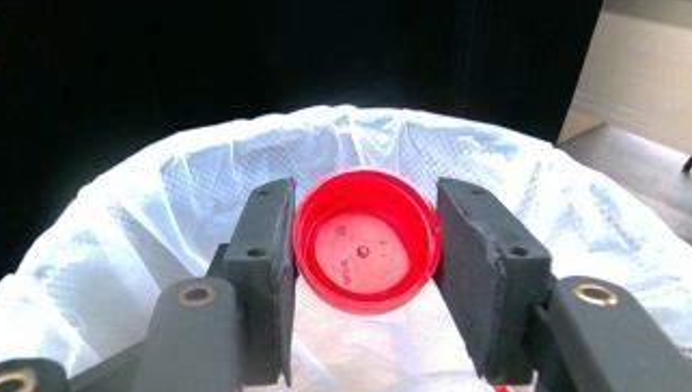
Find out if the red cap is farther than 4.5 cm from the camera
Reply YES or NO.
YES
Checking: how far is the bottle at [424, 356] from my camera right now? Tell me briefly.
I don't see a bottle.
Does the photo show a lined bin? Reply YES or NO.
YES
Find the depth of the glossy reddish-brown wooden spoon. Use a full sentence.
I don't see any glossy reddish-brown wooden spoon in this image.
